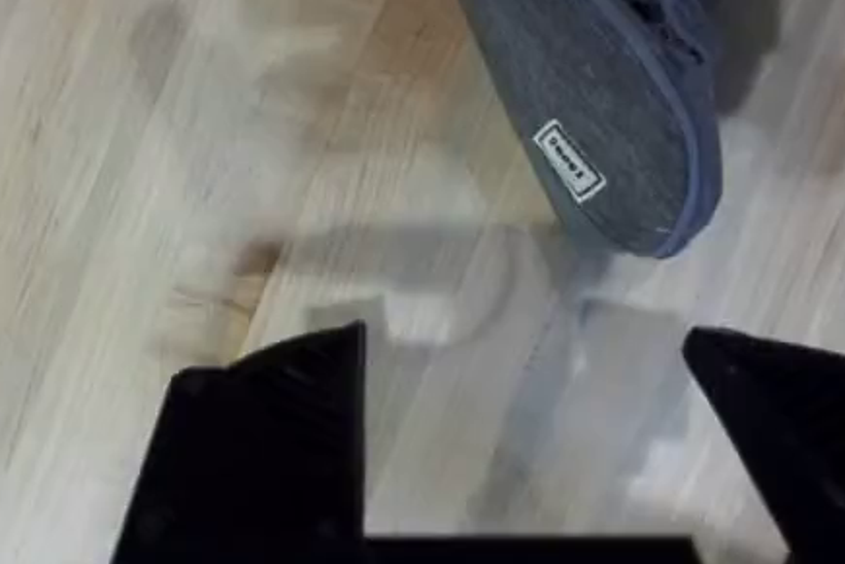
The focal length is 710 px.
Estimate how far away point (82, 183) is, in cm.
37.3
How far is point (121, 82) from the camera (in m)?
0.373
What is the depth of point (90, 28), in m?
0.374
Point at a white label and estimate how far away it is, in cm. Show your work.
Location: (581, 179)
Edges: (540, 129), (594, 195)
Size in pixels = √((594 − 540)² + (195 − 129)²) = 85 px
Actual size ≈ 3.8 cm
Distance from the camera = focal length × actual size / size in pixels = 710 × 3.8 / 85 = 31.7 cm
